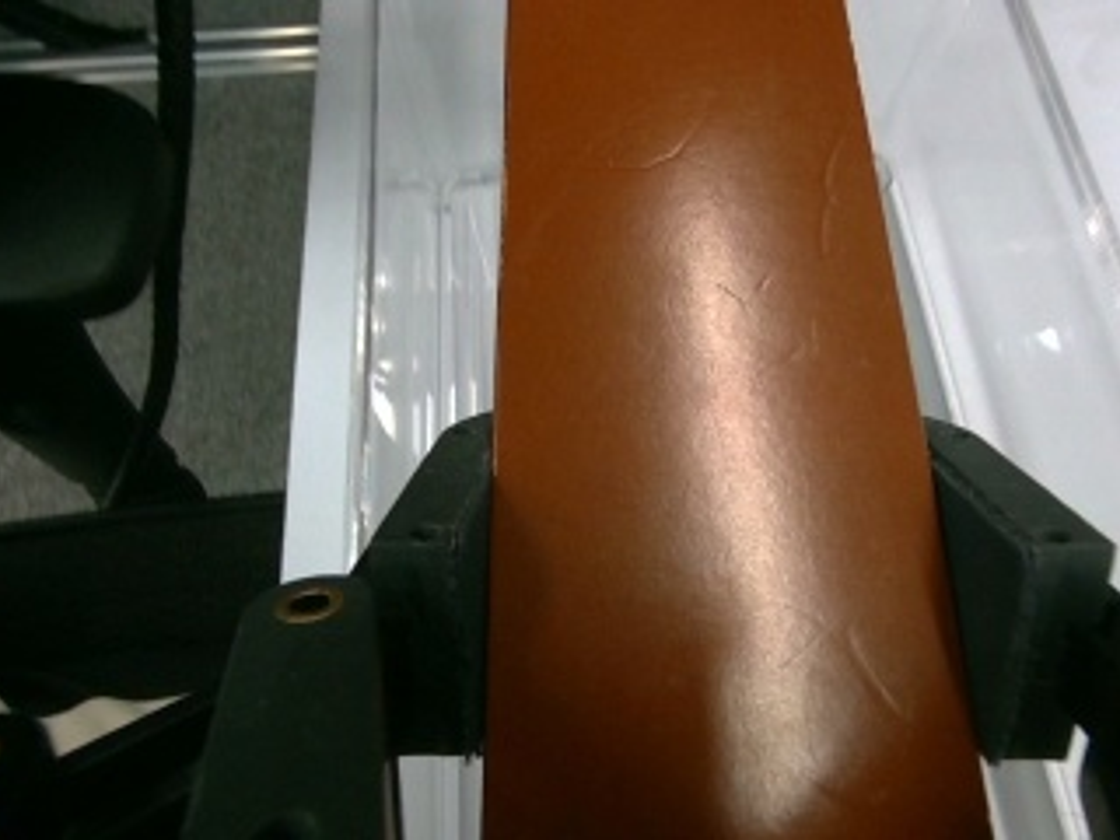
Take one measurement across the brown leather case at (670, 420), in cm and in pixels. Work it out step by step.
True span ≈ 4.9 cm
Opposite edges: (495, 420), (918, 420)
Span in the image = 918 - 495 = 423 px
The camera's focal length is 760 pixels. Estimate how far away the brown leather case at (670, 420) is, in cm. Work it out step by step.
Distance = focal length · true span / span in the image = 760 · 4.9 / 423 = 8.8 cm
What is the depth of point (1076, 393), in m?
0.228
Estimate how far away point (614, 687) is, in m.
0.079
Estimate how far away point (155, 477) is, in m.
0.421
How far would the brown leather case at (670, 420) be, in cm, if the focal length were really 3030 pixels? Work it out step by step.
Distance = focal length · true span / span in the image = 3030 · 4.9 / 423 = 35.1 cm
